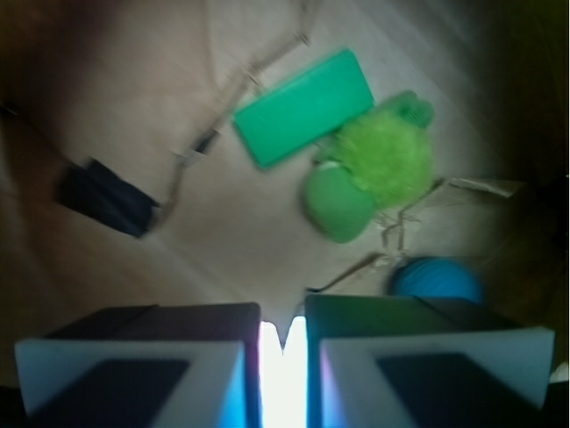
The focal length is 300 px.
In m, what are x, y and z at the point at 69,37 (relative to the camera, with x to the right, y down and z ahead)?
(-0.103, -0.092, 0.137)

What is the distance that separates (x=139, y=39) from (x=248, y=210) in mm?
101

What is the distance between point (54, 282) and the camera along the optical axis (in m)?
0.166

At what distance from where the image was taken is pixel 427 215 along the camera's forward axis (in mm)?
154

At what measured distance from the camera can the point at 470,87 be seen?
13.7 cm

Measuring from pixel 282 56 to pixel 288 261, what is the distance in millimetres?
106

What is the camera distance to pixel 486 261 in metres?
0.153

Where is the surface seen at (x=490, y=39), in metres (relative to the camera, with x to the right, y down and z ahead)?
(0.106, -0.086, 0.128)

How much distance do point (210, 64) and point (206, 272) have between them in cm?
10.9

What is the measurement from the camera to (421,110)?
0.127 meters

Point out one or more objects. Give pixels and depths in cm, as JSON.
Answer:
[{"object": "blue ball", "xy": [436, 279], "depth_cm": 14.4}, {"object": "flat green block", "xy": [303, 107], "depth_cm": 13.2}, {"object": "fuzzy yellow-green plush toy", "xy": [386, 158], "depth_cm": 11.7}, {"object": "brown paper floor", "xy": [223, 242], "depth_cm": 16.3}]

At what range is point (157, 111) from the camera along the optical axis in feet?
0.480

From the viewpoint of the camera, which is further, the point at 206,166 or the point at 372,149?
the point at 206,166

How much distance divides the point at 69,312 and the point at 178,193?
103 millimetres

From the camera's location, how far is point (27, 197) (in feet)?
0.509

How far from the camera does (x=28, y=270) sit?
0.164m
